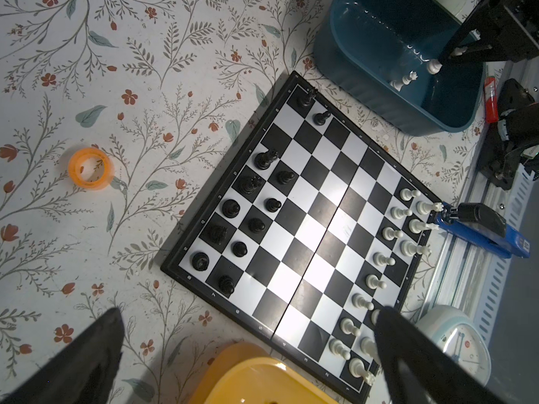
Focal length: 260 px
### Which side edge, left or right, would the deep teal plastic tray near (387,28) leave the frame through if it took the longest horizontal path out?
left

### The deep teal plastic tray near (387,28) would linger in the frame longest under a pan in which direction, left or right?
right

